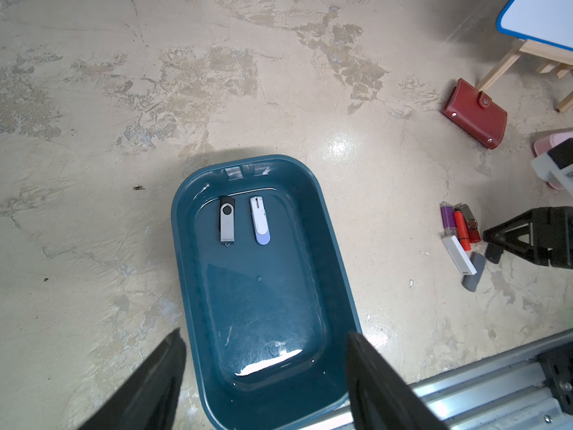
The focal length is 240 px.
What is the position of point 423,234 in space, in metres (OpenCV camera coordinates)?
(0.201, 0.027, 0.372)

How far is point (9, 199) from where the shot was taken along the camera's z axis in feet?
0.821

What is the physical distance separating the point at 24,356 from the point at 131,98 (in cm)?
30.0

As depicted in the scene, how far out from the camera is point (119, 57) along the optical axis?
1.031 feet

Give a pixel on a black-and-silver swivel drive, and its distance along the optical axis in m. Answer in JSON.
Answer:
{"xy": [227, 223], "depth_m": 0.292}

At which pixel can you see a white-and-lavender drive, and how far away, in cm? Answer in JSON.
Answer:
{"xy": [260, 220], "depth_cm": 30.3}

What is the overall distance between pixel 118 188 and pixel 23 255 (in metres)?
0.116

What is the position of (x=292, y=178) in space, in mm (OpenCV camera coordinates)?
(5, -43, 300)

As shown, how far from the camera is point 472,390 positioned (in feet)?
1.112

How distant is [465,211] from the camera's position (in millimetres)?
392

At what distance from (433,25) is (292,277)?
20.67 inches

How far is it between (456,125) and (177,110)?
456 millimetres

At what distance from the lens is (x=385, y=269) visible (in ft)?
1.132

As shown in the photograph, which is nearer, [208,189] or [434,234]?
[208,189]

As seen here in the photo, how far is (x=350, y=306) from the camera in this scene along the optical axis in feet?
0.846

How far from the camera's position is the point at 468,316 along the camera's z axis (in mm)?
362

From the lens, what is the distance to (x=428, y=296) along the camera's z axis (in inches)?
13.87

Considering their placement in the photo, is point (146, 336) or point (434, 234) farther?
point (434, 234)

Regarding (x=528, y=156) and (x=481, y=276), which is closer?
(x=481, y=276)
